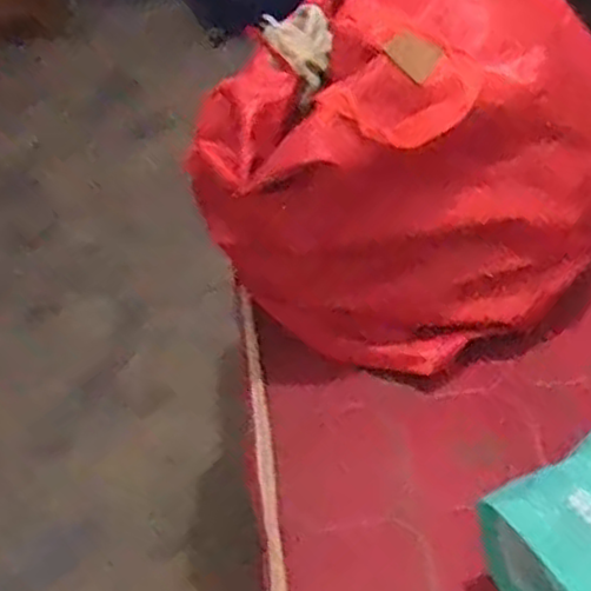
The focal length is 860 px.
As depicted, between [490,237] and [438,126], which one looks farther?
[490,237]

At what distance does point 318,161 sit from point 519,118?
19.2 cm

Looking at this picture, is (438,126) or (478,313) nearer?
(438,126)

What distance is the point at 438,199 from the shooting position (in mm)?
802

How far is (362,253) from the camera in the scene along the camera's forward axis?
852mm

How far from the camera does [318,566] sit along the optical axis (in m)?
0.784

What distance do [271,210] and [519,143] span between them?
0.805 feet

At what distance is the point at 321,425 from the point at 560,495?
1.169 ft

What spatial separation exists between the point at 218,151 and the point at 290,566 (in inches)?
15.64

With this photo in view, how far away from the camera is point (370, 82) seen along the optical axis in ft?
2.403

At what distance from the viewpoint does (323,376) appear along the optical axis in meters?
0.934

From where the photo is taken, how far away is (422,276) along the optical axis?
2.830 feet

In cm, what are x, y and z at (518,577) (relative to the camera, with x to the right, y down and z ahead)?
(18.6, 23.5, 70.9)

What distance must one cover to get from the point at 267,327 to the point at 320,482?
0.177 metres

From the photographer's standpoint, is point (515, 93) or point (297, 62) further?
point (297, 62)

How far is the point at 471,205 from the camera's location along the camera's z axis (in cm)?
81.0

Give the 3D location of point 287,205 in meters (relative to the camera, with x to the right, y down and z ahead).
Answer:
(-0.007, -0.087, 0.820)

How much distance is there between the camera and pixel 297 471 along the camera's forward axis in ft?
3.081

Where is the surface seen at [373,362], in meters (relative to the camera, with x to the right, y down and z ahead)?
(0.085, 0.071, 0.919)

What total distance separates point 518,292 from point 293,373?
0.256 m

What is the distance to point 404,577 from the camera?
76.3cm
